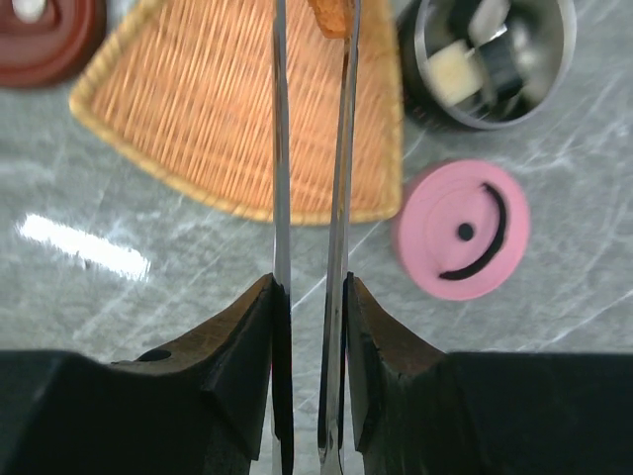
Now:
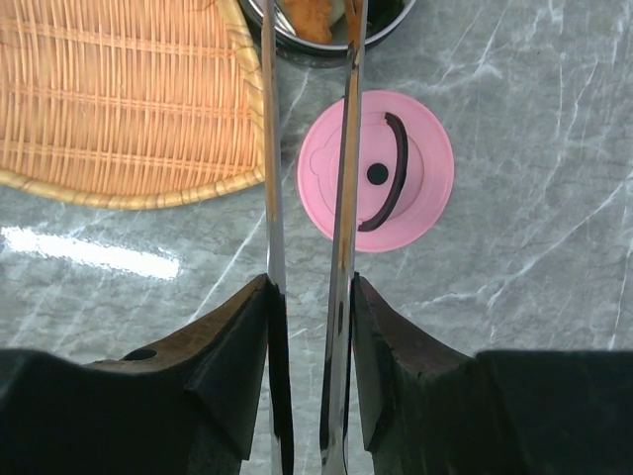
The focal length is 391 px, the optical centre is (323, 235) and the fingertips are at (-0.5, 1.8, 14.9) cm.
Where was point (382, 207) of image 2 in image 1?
[462, 261]
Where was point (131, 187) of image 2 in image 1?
[255, 199]
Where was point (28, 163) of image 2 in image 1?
[172, 157]
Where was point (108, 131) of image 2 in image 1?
[244, 144]
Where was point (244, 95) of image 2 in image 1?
[379, 141]
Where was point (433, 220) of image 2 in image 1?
[501, 281]
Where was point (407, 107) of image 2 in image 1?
[500, 180]
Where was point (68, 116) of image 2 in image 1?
[214, 122]
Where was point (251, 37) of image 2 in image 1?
[403, 93]
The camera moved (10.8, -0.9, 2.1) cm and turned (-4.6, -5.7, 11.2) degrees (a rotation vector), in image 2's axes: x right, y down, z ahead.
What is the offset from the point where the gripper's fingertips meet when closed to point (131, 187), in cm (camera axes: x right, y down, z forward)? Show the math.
In image 1: (255, 199)
Lens distortion: small
Without the rotation = (255, 199) rotated by (4.6, 5.7, -11.2) degrees = (285, 178)
Shift in x = 285 - 131 = 154 px
Pixels from centre = 285 - 323 = -38 px
Depth = (focal length · move right - pixels from centre · move ahead) / shift = (391 · 10.8 - (-38) · 2.1) / 154 = (4222.8 - (-79.8)) / 154 = 4302.6 / 154 = 27.9 cm
Right of the camera ≈ -13.9 cm
Down from the camera ≈ -3.4 cm
Offset = (right, down, depth) - fingertips = (-13.9, -3.4, 27.9) - (-0.5, 1.8, 14.9) = (-13.4, -5.2, 13.0) cm
Between the fingers? no
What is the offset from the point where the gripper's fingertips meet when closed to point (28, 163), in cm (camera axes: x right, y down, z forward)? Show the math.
In image 1: (172, 157)
Lens distortion: small
Without the rotation = (172, 157) rotated by (4.6, 5.7, -11.2) degrees = (198, 154)
Shift in x = 198 - 28 = 170 px
Pixels from centre = 198 - 323 = -125 px
Depth = (focal length · move right - pixels from centre · move ahead) / shift = (391 · 10.8 - (-125) · 2.1) / 170 = (4222.8 - (-262.5)) / 170 = 4485.3 / 170 = 26.4 cm
Right of the camera ≈ -20.3 cm
Down from the camera ≈ -4.9 cm
Offset = (right, down, depth) - fingertips = (-20.3, -4.9, 26.4) - (-0.5, 1.8, 14.9) = (-19.8, -6.7, 11.5) cm
Between the fingers? no
